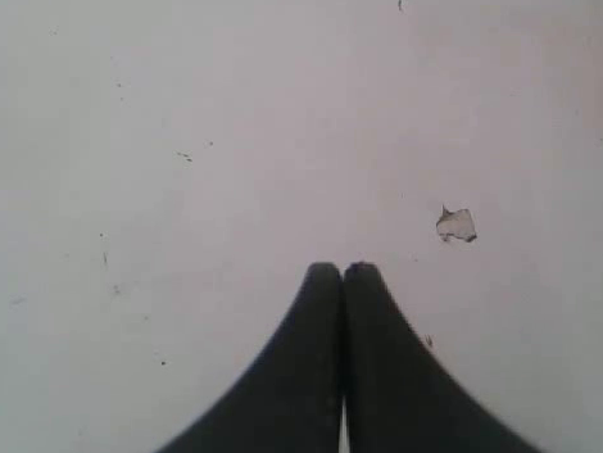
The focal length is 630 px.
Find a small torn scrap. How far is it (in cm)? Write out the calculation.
Position in the image: (454, 223)
Edges: (436, 223), (473, 225)
Size in pixels = √((473 − 436)² + (225 − 223)²) = 37 px
Physical size ≈ 1.9 cm
Depth = focal length × physical size / size in pixels = 630 × 1.9 / 37 = 32.4 cm
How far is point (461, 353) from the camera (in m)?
0.266
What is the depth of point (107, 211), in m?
0.288
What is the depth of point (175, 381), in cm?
23.8
